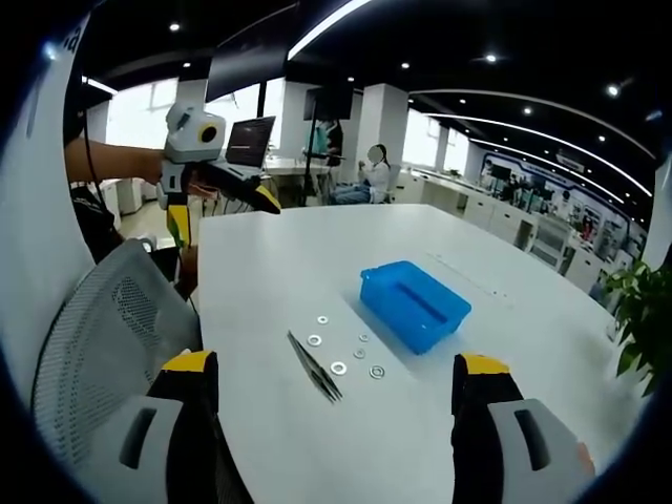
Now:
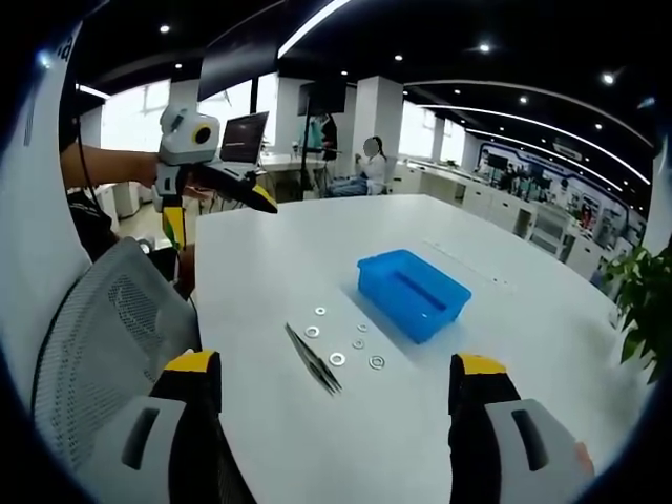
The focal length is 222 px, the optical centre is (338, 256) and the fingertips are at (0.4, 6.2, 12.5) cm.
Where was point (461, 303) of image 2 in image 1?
[461, 316]
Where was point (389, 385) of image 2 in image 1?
[388, 395]
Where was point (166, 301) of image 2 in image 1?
[166, 302]
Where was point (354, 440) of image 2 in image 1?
[353, 447]
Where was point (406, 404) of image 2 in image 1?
[405, 413]
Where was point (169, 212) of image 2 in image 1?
[174, 210]
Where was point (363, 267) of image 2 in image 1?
[366, 277]
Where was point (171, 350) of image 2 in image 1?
[170, 351]
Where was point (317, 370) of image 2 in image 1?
[318, 378]
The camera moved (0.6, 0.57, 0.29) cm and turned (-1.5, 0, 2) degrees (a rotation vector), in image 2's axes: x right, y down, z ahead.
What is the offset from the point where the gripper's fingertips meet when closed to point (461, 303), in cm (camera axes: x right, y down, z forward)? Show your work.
Same point in image 1: (461, 316)
Lens distortion: too large to triangulate
Depth ≈ 28.8 cm
Right of the camera ≈ 18.3 cm
Down from the camera ≈ 7.0 cm
Offset = (right, down, depth) - fingertips = (18.3, 7.0, 28.8) - (0.4, 6.2, 12.5) = (17.9, 0.8, 16.3) cm
Would the fingertips close on that exact spot? no
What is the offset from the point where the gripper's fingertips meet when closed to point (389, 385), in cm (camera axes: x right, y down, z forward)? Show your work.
Same point in image 1: (388, 395)
Lens distortion: too large to triangulate
Depth ≈ 22.5 cm
Right of the camera ≈ 6.0 cm
Down from the camera ≈ 15.2 cm
Offset = (right, down, depth) - fingertips = (6.0, 15.2, 22.5) - (0.4, 6.2, 12.5) = (5.6, 9.0, 10.0) cm
Would the fingertips close on that exact spot? no
